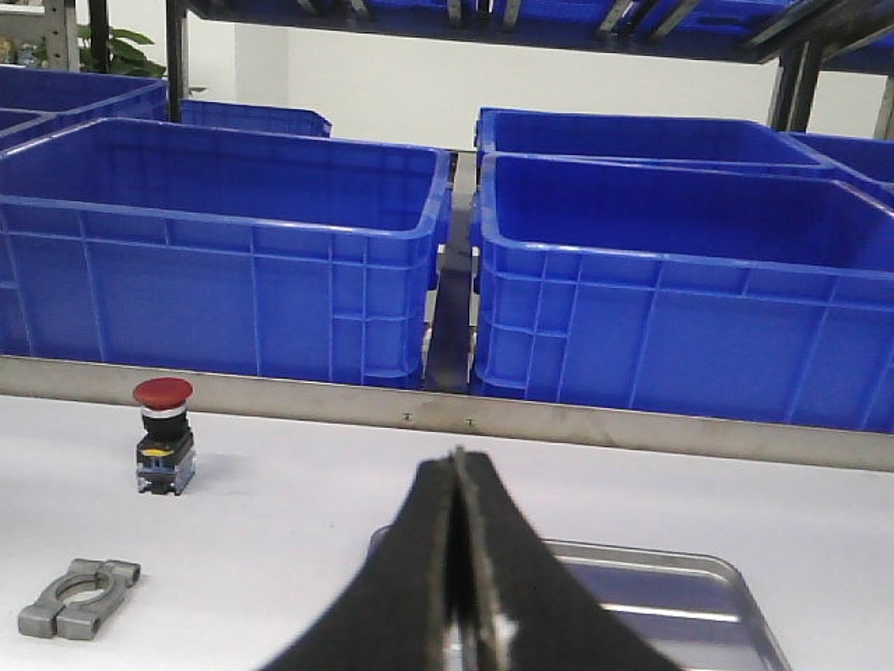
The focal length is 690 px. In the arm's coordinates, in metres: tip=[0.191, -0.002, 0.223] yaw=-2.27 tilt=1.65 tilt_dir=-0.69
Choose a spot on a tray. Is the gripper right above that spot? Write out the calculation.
Tray: at (671, 594)
Spot straight below the gripper: below the image
Offset right in the image ~ 0.143 m
Offset up in the image ~ 0.259 m
Image right, in the arm's axes = (cos(yaw), sin(yaw)) = (cos(-2.27), sin(-2.27)) = (-0.644, -0.765)
Image up, in the arm's axes = (-sin(yaw), cos(yaw)) = (0.765, -0.644)
Move = offset right * image right + offset up * image up = 0.143 * (-0.644, -0.765) + 0.259 * (0.765, -0.644) = (0.106, -0.276) m
Target = tip + move = (0.191, -0.002) + (0.106, -0.276) = (0.297, -0.278) m
Length of the move = sqrt(0.106**2 + (-0.276)**2) = 0.296 m
Lined up (within 0.02 m)? 0.296 >= 0.02, so no
